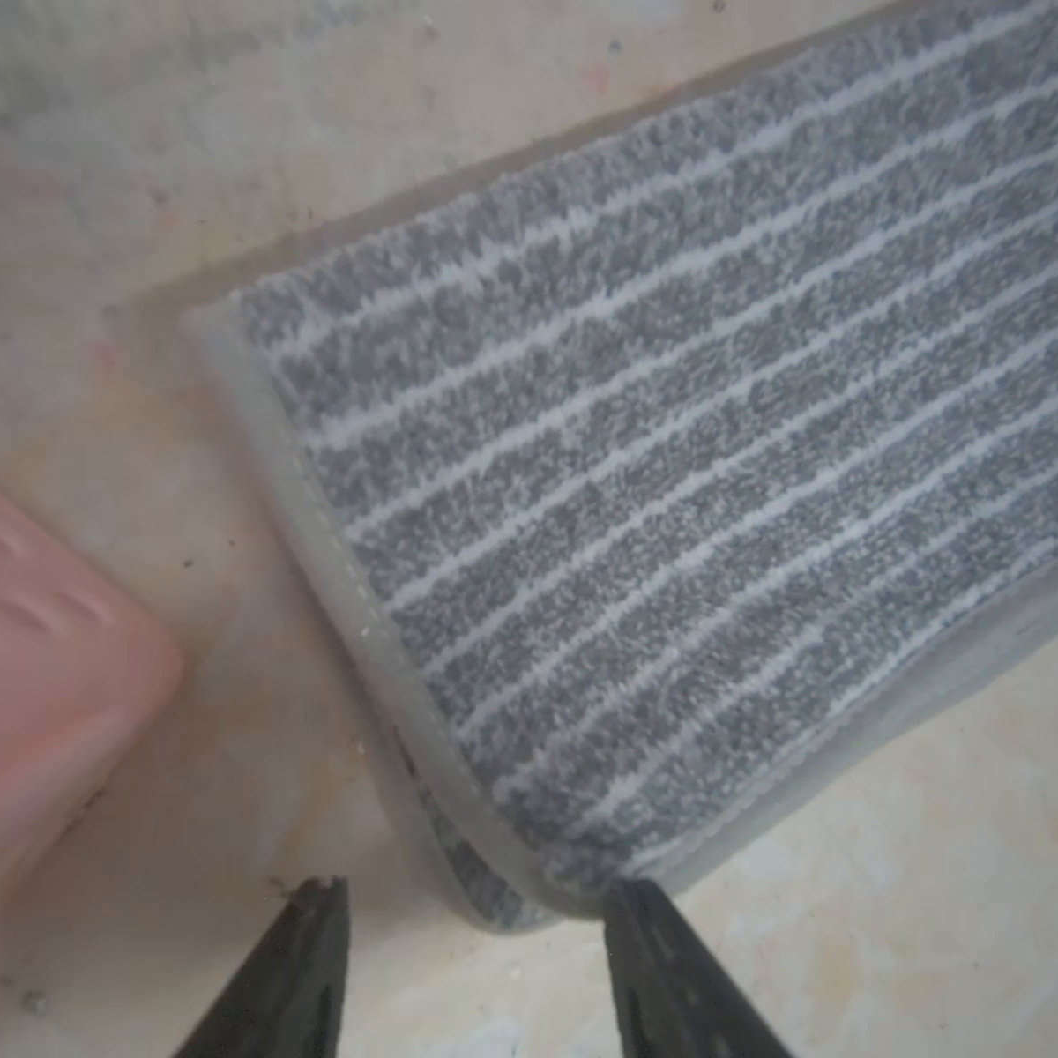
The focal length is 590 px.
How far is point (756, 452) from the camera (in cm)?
11.3
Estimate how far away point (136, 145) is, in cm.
10.3
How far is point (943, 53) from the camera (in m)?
0.12
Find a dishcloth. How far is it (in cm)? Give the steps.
Position in the image: (786, 459)
Edges: (706, 88), (949, 704)
Size in pixels = sqrt((949 - 706)^2 + (704 - 88)^2) = 662 px
Actual size: about 13.1 cm
Depth = focal length * actual size / size in pixels = 590 * 13.1 / 662 = 11.7 cm
